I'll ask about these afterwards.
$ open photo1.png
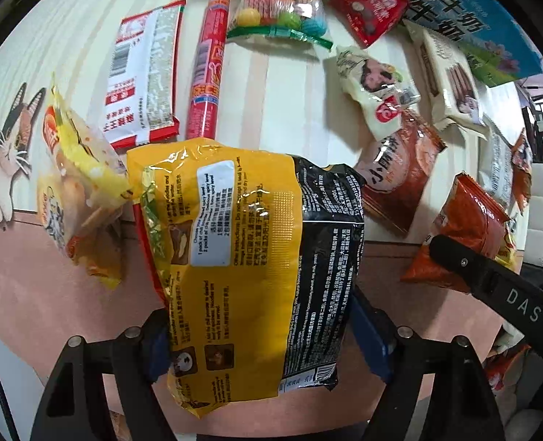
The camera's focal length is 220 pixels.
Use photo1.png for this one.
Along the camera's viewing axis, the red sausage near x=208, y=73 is eleven centimetres out.
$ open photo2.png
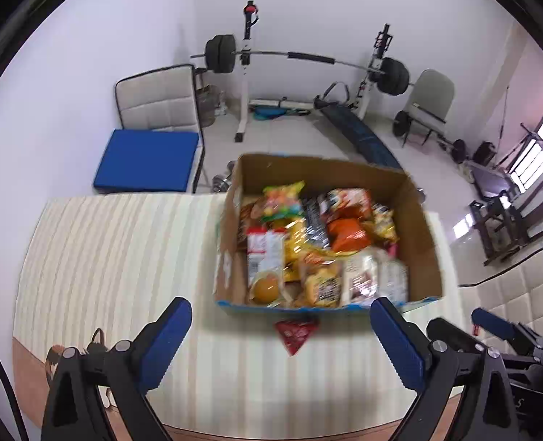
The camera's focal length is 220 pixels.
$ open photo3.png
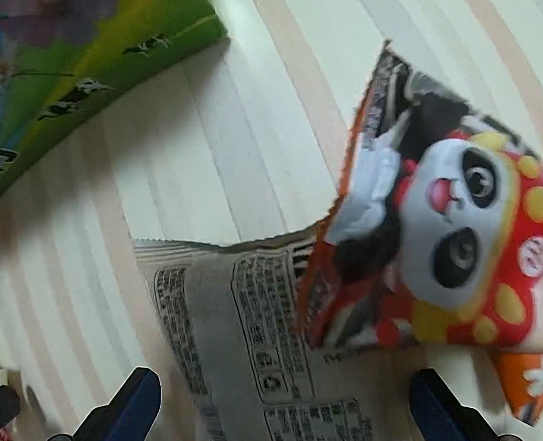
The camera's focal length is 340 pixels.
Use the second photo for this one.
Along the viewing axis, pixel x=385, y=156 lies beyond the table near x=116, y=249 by one hundred eight centimetres.
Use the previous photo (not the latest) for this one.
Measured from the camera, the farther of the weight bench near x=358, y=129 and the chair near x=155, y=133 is the weight bench.
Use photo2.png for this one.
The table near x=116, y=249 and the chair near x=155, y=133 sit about sixty-four centimetres from each other.
